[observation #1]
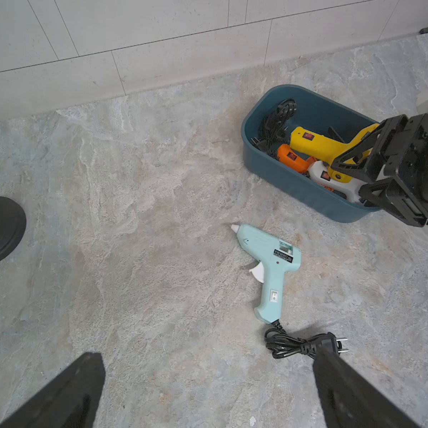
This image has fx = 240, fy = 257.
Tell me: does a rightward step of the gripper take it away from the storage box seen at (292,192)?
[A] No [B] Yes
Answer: [A]
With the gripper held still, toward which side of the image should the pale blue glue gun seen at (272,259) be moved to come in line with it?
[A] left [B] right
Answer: [A]
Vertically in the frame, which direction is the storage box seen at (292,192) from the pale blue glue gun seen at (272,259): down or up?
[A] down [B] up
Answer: [B]
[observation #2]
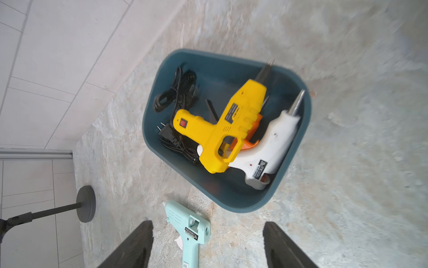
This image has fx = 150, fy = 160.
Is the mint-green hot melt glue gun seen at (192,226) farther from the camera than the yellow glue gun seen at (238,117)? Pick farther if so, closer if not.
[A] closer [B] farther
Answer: [B]
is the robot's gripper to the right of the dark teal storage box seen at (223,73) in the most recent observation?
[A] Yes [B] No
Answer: [B]
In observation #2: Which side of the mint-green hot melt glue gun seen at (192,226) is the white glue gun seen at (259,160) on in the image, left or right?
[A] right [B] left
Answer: [A]
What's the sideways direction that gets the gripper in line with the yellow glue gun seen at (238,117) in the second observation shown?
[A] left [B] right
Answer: [B]
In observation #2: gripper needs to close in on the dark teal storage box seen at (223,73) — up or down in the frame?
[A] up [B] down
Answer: [A]
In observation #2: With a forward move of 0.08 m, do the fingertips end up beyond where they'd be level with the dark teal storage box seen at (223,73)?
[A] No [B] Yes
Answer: [A]
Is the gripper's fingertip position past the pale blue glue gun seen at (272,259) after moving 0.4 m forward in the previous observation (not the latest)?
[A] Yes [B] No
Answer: [A]
